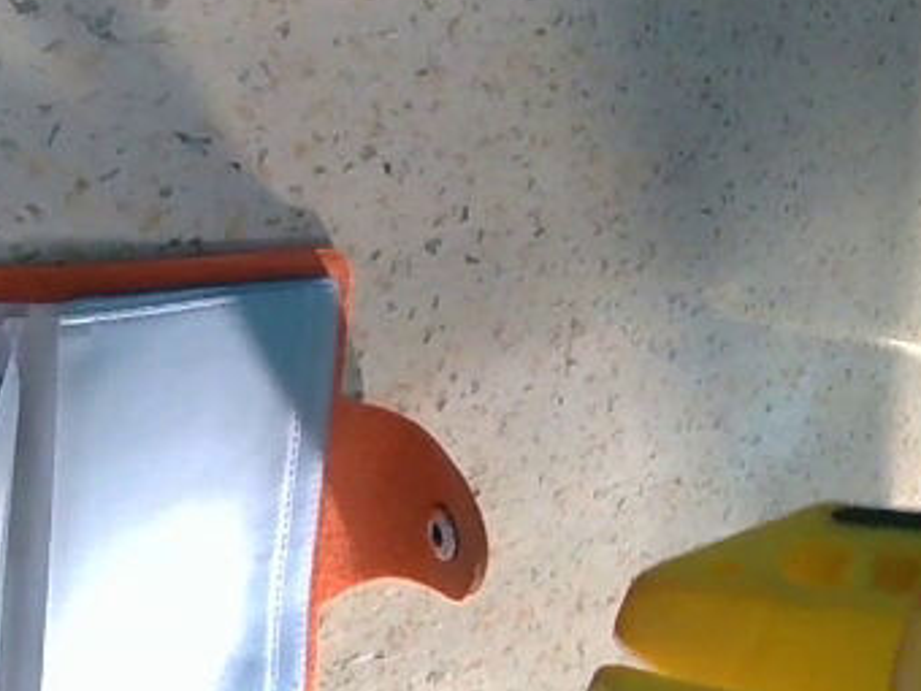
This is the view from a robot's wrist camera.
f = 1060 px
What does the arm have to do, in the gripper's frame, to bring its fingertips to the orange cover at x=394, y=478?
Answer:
right by 0.2 in / down by 2.1 in / forward by 3.5 in
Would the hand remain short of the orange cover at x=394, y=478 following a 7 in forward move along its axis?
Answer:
no
